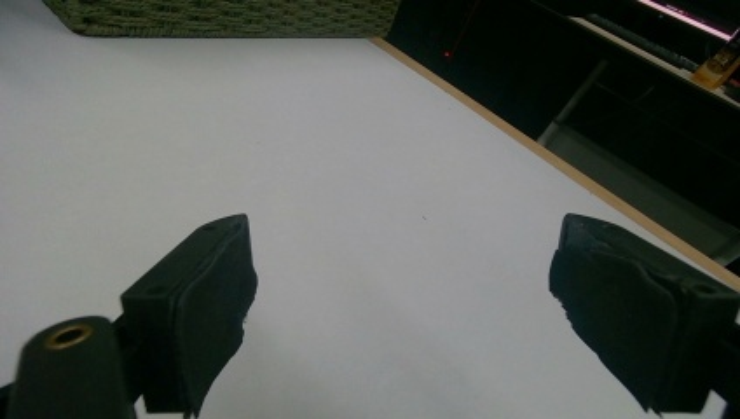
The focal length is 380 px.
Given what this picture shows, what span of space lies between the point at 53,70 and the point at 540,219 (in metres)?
0.361

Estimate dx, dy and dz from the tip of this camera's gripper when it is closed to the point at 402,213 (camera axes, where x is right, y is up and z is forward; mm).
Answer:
(13, 3, 142)

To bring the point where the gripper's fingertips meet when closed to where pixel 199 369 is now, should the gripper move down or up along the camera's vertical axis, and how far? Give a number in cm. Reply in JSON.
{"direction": "down", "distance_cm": 2.2}

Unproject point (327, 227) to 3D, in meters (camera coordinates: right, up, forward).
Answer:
(-0.024, -0.011, 0.219)

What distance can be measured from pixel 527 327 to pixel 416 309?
0.072m

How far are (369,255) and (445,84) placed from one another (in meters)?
0.410

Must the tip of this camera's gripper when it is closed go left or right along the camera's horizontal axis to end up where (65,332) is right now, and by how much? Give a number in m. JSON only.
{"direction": "left", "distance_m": 0.057}

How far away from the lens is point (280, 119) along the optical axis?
285 mm

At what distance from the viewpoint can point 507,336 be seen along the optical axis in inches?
8.20

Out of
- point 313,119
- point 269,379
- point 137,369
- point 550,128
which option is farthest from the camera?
point 550,128

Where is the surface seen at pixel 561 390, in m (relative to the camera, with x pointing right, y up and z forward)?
(0.099, -0.093, 0.194)

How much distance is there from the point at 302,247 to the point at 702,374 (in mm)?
166

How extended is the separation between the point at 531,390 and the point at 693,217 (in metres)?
1.655

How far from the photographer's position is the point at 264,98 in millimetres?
299

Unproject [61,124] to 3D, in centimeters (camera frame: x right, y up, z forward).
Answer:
(-16.6, 4.6, 20.3)

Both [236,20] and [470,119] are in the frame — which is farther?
[470,119]

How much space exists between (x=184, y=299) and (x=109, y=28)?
0.309 metres

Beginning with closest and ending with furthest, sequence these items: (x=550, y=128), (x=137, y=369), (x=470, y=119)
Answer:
(x=137, y=369) < (x=470, y=119) < (x=550, y=128)

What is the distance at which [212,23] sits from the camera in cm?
33.5

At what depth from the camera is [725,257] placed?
1.338m

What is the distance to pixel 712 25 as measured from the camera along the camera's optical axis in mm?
1175

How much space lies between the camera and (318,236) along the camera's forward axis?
0.211 meters

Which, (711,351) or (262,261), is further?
(262,261)

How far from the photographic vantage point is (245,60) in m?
0.336

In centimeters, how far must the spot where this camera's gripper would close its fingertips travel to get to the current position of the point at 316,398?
8.2

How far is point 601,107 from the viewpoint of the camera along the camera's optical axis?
57.33 inches
